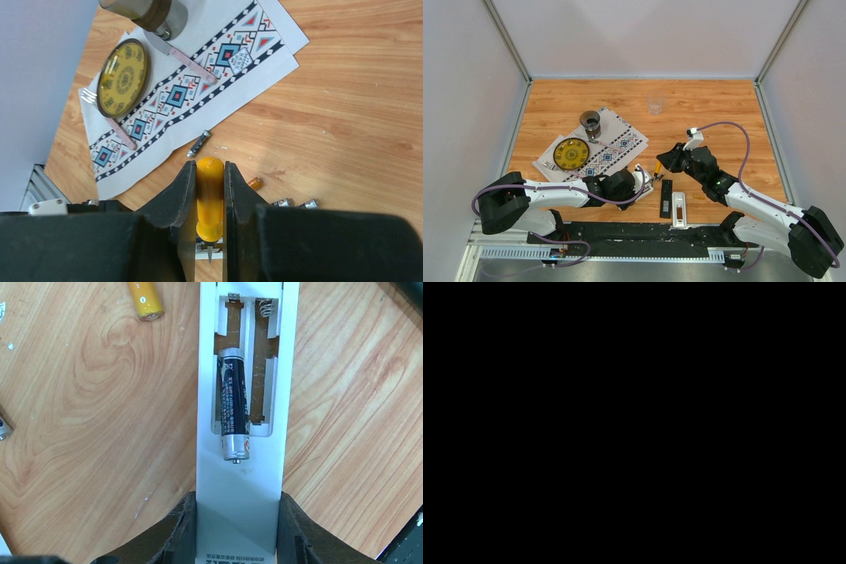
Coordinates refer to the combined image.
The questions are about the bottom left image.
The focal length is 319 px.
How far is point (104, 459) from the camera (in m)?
0.148
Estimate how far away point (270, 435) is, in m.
0.123
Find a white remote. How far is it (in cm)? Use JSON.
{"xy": [240, 481], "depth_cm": 12.7}
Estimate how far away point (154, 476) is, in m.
0.152
